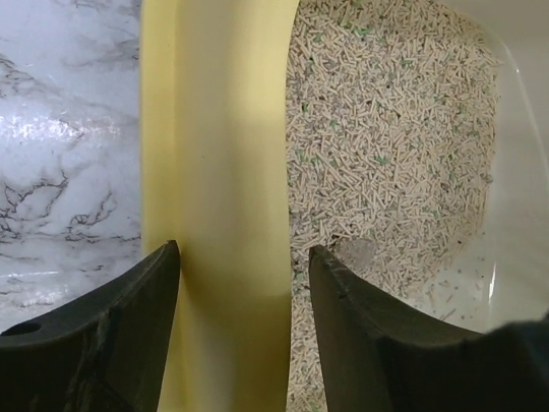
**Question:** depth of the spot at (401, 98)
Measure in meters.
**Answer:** Approx. 0.259 meters

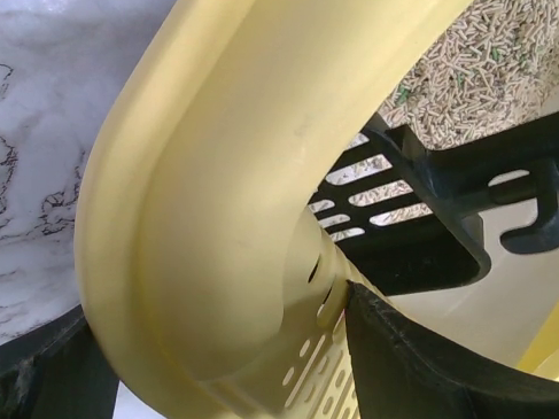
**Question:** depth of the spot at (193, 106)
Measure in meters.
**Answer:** Approx. 0.093 meters

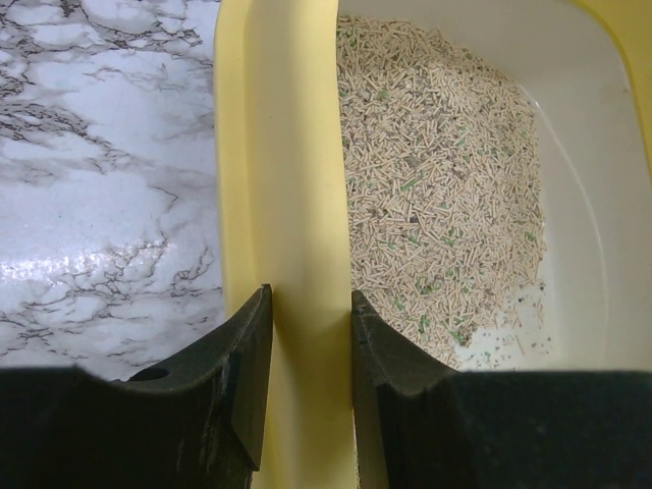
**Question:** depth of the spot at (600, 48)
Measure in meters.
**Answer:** Approx. 0.257 meters

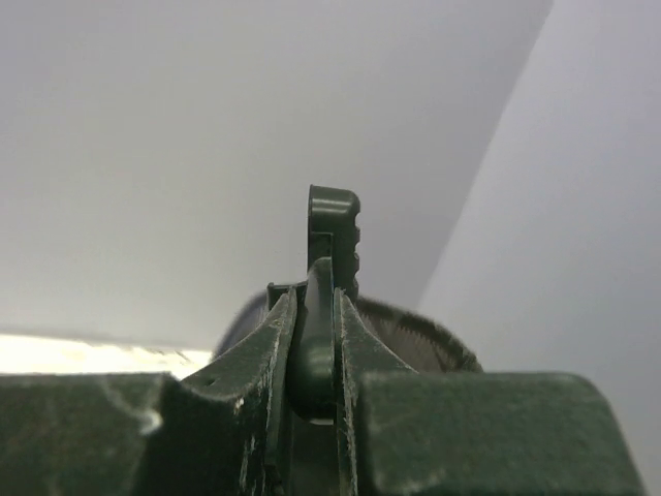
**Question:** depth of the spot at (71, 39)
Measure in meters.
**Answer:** Approx. 0.450 meters

